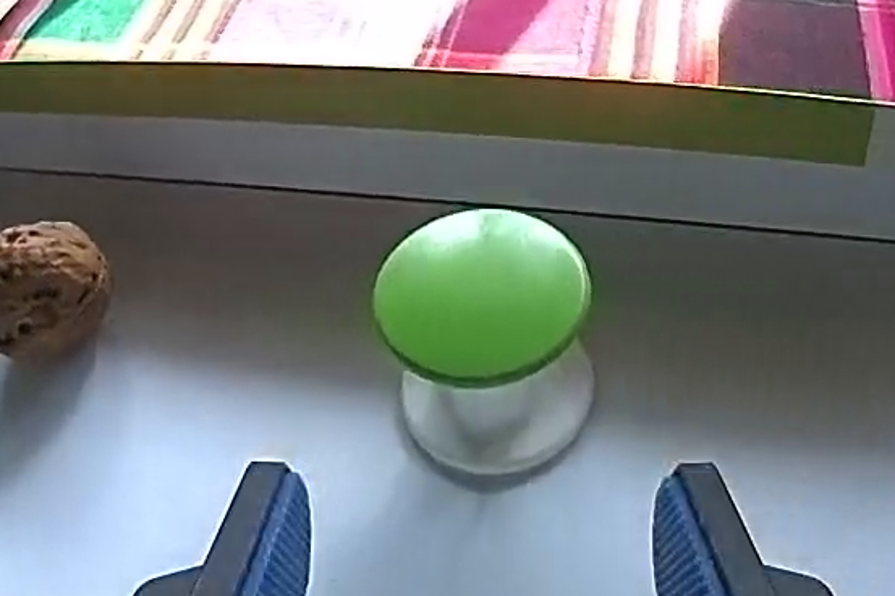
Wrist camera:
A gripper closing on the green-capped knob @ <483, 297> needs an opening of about 0.033 m.
